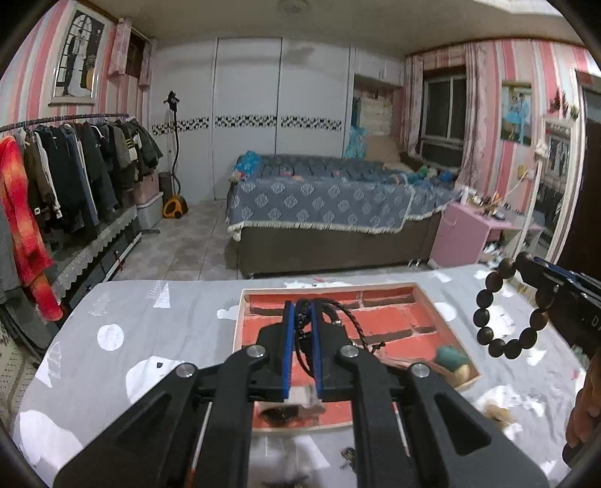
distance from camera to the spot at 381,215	1590 millimeters
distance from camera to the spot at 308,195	1427 millimeters
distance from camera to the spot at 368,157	3336 millimeters
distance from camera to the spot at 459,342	274 millimeters
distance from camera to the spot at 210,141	2871 millimeters
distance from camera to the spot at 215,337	318 millimeters
